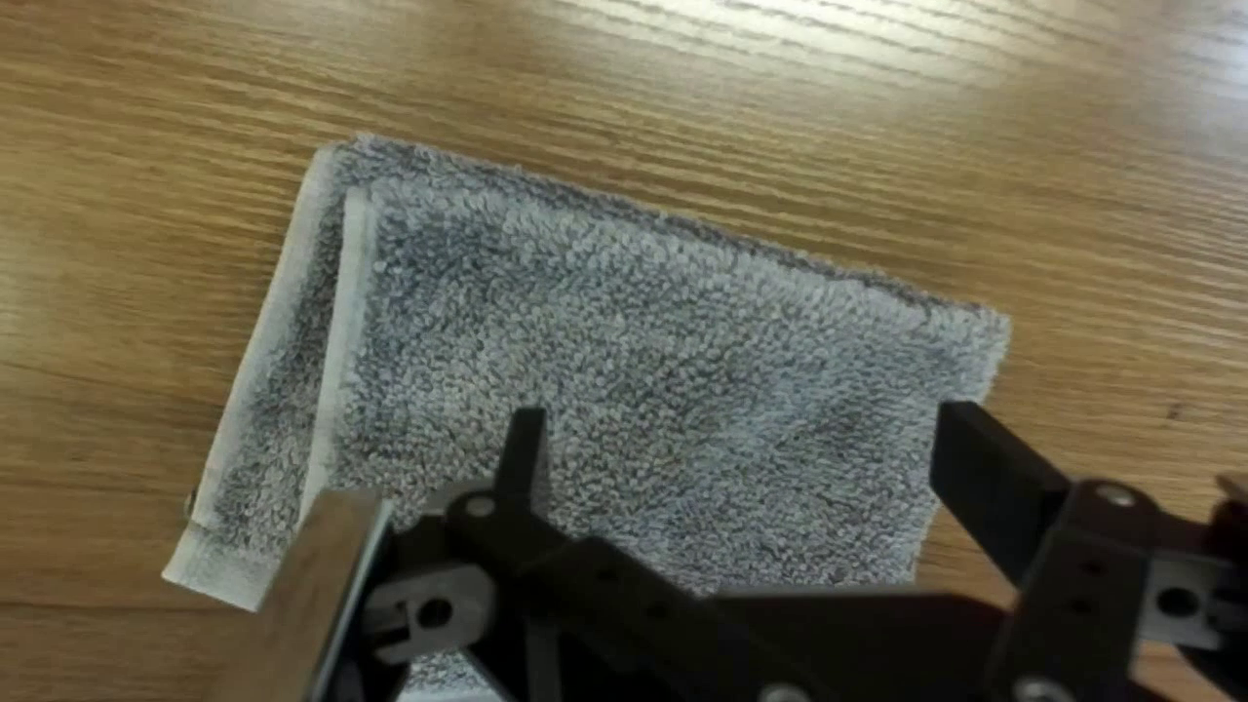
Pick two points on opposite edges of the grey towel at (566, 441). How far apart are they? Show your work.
Real size ≈ 22.0 cm
Opposite edges: (248, 348), (918, 545)
Apparent size = sqrt((918 - 248)^2 + (545 - 348)^2) = 698 px
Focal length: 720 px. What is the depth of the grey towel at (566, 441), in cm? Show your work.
Distance from the camera = focal length * real size / apparent size = 720 * 22.0 / 698 = 22.7 cm
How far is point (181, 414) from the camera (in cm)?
21.1
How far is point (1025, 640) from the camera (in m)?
0.078
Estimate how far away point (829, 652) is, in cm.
8.6
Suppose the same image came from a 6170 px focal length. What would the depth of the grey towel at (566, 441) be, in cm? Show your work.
Distance from the camera = focal length * real size / apparent size = 6170 * 22.0 / 698 = 194.5 cm
